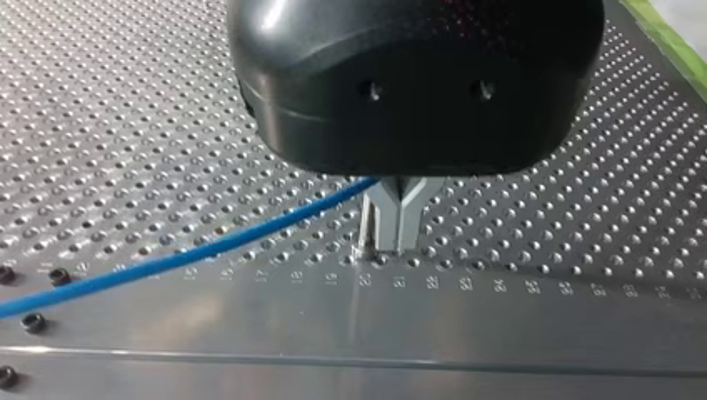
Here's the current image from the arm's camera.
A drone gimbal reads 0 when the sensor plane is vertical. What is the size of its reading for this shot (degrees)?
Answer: about 41°
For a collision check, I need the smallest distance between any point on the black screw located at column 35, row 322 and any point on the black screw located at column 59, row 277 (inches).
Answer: about 0.8 in
